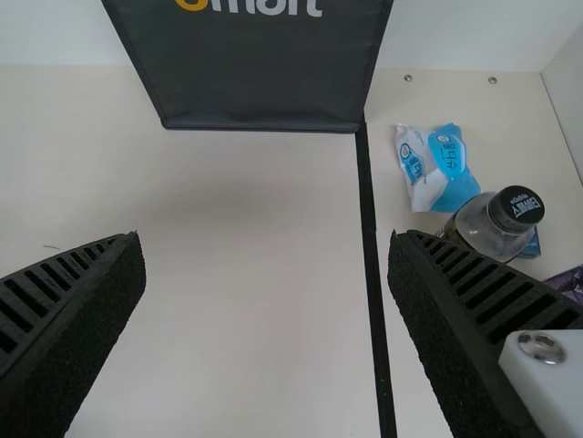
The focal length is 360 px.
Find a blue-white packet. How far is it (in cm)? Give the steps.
Location: (440, 180)
Edges: (403, 174), (466, 158)
Apparent size = sqrt((466 - 403)^2 + (174 - 158)^2) = 65 px
Physical size: about 8.0 cm
Distance from the camera = focal length * physical size / apparent size = 360 * 8.0 / 65 = 44.3 cm
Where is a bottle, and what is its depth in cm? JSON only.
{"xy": [495, 224], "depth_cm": 31.8}
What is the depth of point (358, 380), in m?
0.398
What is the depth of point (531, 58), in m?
0.574
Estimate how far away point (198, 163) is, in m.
0.513
